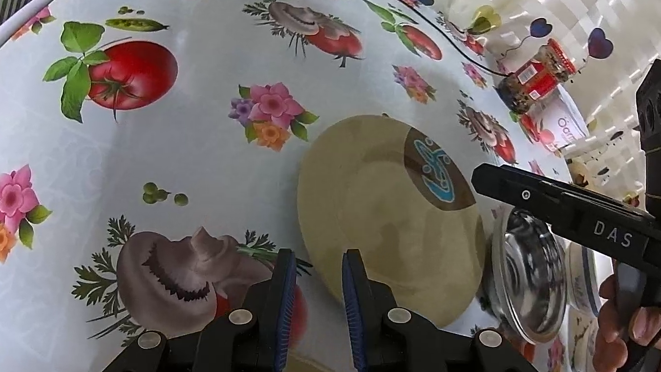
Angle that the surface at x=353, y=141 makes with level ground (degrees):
16
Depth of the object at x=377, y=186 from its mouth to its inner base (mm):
13
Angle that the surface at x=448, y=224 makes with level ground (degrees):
16
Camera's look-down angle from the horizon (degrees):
53
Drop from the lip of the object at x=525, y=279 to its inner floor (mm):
39
